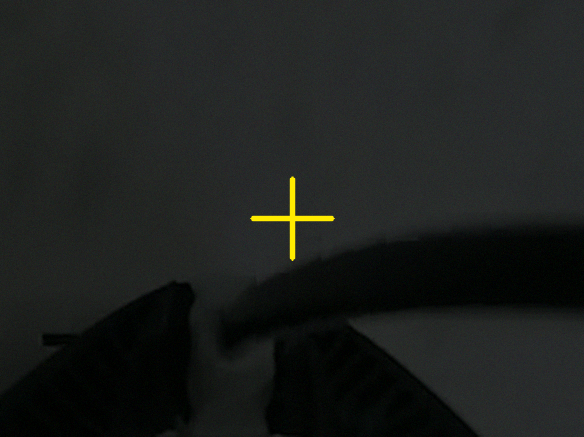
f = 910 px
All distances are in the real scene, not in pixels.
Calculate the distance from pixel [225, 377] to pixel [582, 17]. ~4.5 inches.
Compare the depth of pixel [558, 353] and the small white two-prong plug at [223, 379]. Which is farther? Pixel [558, 353].
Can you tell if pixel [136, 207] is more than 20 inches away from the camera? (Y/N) N.
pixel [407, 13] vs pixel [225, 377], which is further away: Pixel [407, 13].
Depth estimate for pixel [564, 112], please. ~7.2 inches.
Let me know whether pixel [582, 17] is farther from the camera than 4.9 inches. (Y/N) Y.
